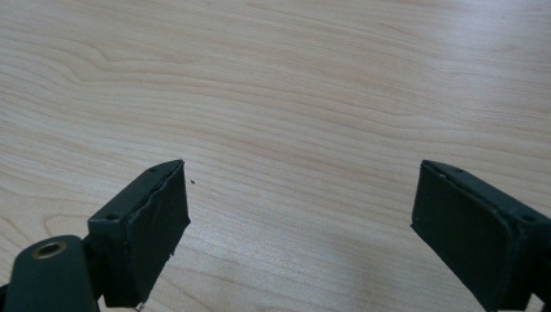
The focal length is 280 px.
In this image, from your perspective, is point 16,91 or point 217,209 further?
point 16,91

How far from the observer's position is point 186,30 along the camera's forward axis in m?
0.23

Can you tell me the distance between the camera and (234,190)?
143 mm

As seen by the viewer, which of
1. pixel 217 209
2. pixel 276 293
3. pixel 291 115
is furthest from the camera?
pixel 291 115

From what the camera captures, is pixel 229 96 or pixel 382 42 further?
pixel 382 42

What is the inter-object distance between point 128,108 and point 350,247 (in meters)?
0.15

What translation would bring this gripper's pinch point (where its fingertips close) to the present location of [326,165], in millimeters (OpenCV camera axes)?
(18, -1, 37)

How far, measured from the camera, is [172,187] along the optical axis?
0.08m

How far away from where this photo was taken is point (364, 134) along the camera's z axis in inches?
6.33

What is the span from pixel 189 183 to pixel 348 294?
0.299ft

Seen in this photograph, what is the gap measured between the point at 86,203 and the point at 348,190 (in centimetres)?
13.2

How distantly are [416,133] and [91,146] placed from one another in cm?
18.7

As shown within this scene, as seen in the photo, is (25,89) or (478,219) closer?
(478,219)

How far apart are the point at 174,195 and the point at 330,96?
0.12 meters

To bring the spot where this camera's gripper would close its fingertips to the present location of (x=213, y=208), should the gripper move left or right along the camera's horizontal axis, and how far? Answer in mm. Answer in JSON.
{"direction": "left", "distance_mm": 39}

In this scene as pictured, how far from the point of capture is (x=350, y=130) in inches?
6.41

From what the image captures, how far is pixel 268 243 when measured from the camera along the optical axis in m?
0.13

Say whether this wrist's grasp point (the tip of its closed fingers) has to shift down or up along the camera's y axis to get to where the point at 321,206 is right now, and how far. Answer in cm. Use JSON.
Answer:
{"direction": "down", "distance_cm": 1.8}

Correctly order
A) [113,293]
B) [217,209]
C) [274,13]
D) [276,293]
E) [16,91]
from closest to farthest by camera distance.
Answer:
[113,293] < [276,293] < [217,209] < [16,91] < [274,13]

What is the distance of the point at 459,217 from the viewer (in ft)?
0.25

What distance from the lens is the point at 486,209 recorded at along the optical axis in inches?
2.59

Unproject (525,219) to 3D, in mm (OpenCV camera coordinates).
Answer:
(54, 14, 61)

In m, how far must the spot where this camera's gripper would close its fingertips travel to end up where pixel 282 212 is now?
0.03

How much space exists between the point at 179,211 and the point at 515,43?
0.840 feet

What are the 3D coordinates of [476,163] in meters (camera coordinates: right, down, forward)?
(0.106, 0.004, 0.147)

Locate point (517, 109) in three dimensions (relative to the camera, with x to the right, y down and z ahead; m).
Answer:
(0.145, -0.027, 0.168)

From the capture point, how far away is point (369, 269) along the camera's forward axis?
4.68 inches
